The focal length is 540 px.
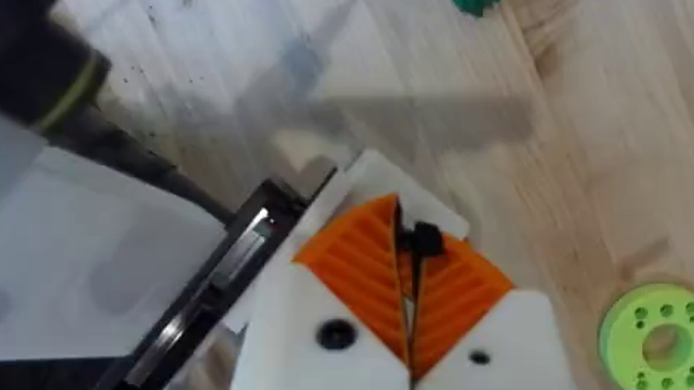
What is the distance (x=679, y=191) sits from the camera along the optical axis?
37.8 centimetres

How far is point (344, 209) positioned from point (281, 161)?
0.625 ft

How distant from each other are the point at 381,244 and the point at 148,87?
271mm

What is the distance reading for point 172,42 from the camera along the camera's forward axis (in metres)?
0.379

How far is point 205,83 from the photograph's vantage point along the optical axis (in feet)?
1.253

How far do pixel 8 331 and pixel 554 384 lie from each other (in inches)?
5.60

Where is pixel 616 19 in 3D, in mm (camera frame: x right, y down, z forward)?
(189, -123, 363)

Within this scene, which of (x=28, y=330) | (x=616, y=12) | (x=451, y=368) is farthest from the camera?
(x=616, y=12)

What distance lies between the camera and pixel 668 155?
0.374 meters

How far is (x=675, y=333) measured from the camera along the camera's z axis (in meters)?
0.386

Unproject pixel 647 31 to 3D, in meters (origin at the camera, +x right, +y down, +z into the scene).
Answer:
(0.212, -0.116, 0.363)

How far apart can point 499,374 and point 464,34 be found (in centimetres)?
28.7

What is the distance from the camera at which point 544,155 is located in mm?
378

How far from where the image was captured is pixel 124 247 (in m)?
0.172

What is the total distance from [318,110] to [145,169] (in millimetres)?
194

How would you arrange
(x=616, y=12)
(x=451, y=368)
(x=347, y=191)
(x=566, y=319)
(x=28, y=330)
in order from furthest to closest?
(x=566, y=319), (x=616, y=12), (x=347, y=191), (x=28, y=330), (x=451, y=368)

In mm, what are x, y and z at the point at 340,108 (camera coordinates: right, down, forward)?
(-4, -60, 380)

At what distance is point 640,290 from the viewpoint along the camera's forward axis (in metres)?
0.383

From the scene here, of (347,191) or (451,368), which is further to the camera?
(347,191)

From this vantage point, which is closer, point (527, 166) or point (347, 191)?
point (347, 191)

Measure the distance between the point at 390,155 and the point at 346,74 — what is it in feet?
0.210

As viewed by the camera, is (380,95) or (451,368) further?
(380,95)

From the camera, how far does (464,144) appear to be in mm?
380
